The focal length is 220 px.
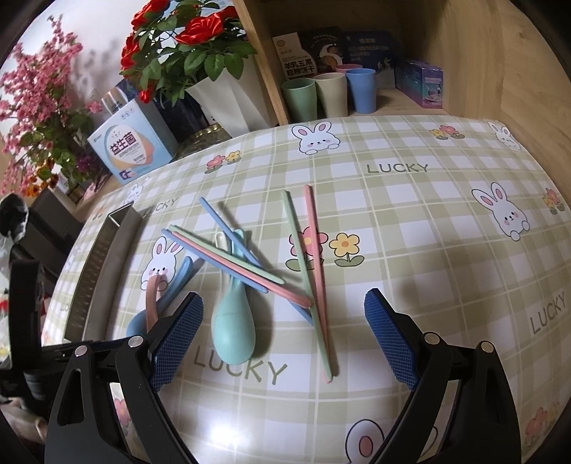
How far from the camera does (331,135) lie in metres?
0.35

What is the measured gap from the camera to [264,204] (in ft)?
0.94

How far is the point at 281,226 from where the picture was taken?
256 mm

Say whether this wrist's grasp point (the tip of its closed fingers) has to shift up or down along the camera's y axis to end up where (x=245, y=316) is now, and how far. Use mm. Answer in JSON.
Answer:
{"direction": "down", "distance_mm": 28}

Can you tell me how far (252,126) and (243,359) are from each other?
43.6 centimetres

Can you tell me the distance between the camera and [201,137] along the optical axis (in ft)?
2.02

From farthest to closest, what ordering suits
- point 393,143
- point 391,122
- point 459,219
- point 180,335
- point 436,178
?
point 391,122 > point 393,143 > point 436,178 > point 459,219 > point 180,335

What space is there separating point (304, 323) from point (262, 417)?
9.2 centimetres

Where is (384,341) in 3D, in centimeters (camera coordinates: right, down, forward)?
(4.7, 4.7, 8.4)

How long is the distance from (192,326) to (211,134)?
0.64 m

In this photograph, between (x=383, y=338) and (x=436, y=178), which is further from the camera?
(x=436, y=178)

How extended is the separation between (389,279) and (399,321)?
112mm

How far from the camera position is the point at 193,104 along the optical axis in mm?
581

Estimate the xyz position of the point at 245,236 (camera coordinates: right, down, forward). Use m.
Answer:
(-0.043, -0.001, 0.260)

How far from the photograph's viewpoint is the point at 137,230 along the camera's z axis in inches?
13.89

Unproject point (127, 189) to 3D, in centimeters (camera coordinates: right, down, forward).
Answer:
(-44.2, -13.6, 51.0)

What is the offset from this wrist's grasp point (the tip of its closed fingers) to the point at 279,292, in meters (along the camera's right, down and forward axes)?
(-0.003, 0.011, 0.057)

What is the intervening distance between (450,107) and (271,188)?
1.626 ft

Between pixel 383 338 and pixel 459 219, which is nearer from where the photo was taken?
pixel 383 338

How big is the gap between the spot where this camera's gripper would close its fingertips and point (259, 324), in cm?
7.8

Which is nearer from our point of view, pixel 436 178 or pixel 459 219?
pixel 459 219

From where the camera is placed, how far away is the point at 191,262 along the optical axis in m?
0.25

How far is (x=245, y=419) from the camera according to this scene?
0.448 ft

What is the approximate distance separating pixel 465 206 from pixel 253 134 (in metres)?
0.39

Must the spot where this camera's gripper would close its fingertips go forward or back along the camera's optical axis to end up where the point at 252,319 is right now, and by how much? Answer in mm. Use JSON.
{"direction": "forward", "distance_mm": 45}

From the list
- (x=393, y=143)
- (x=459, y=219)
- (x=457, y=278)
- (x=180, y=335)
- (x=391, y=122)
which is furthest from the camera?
(x=391, y=122)

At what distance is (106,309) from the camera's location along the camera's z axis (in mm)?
242
